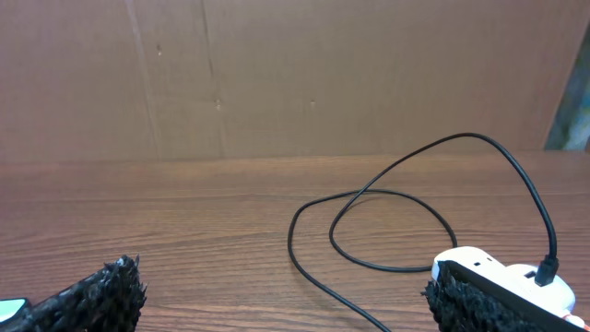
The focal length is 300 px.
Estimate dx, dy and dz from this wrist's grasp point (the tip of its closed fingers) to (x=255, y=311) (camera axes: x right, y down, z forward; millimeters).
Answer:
(-36, 112, 204)

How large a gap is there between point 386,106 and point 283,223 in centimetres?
32.5

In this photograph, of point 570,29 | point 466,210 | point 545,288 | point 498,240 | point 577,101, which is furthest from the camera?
point 577,101

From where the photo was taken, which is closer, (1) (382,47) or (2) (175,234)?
(2) (175,234)

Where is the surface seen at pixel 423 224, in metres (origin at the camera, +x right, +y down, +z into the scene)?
(0.180, 0.082, 0.408)

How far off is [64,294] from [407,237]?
383 mm

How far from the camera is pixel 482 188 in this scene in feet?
1.588

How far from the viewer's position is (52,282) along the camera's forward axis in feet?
1.139

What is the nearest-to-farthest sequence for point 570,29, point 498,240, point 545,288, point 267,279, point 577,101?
point 545,288, point 267,279, point 498,240, point 570,29, point 577,101

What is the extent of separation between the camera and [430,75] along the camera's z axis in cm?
56.2

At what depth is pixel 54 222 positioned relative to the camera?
1.514ft

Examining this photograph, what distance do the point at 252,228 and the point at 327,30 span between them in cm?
37.4

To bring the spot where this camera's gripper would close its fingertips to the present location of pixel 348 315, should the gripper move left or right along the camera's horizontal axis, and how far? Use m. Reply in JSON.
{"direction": "right", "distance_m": 0.055}

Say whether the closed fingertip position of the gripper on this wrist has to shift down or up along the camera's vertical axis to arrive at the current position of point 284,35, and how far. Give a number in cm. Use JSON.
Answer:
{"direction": "up", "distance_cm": 27.3}

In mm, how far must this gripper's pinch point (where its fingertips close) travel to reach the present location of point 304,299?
238

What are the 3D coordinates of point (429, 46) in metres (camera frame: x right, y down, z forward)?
(0.250, -0.215, 0.542)

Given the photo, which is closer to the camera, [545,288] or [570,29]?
[545,288]

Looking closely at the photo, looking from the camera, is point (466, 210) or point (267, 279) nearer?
point (267, 279)

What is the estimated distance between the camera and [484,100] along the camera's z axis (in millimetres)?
575

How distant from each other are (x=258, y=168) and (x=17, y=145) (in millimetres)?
562

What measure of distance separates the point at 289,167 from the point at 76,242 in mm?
361

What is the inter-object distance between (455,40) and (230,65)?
41.9 cm

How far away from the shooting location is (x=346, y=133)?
24.25 inches

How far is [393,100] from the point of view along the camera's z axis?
1.918 ft

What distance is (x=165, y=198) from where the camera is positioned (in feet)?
1.677

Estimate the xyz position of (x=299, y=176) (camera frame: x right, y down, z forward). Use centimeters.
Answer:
(1.3, 2.2, 55.6)

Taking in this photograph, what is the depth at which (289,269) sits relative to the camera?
0.347m
